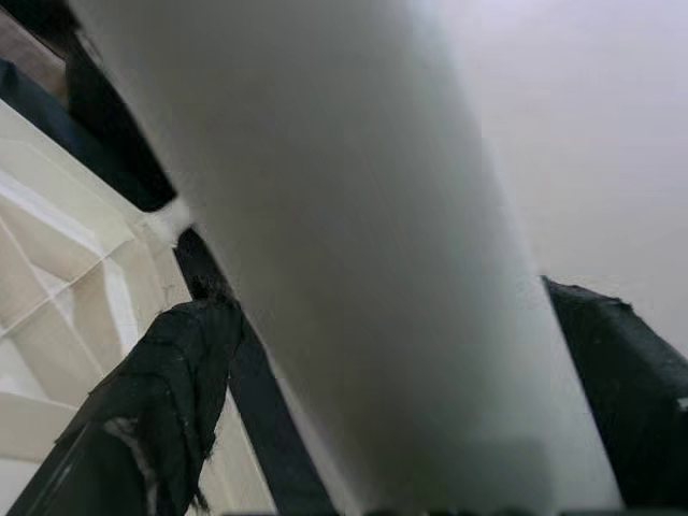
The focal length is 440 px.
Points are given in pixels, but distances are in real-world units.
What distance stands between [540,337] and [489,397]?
0.011 meters

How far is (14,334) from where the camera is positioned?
0.794 ft

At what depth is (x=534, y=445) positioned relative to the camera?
0.062m

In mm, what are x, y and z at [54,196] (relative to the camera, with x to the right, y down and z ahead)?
(-272, -58, 398)

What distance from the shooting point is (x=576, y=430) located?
6.5 centimetres

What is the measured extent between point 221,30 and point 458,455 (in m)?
0.062

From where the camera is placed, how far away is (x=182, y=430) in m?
0.067

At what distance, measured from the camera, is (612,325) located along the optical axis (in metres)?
0.068

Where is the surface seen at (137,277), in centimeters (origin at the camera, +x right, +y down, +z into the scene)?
(-21.0, 1.8, 42.9)

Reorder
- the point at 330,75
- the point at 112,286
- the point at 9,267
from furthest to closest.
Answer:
1. the point at 112,286
2. the point at 9,267
3. the point at 330,75

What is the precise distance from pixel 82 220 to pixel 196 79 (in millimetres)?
436

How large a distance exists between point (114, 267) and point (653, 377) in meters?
0.442

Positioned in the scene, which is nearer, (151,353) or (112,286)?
(151,353)

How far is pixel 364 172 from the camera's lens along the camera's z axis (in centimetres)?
5.7

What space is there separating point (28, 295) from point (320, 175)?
11.05 inches

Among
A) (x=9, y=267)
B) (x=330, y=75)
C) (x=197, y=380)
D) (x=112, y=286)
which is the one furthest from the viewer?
(x=112, y=286)

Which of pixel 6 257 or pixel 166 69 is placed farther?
pixel 6 257

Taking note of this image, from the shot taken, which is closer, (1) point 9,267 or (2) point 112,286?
(1) point 9,267

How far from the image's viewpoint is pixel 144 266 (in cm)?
45.4

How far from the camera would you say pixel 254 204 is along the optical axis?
0.061 metres

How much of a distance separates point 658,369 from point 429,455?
34 mm

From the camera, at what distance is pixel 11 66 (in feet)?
1.790

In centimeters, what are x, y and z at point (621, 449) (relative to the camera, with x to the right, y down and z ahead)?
(4.0, 2.8, 6.3)
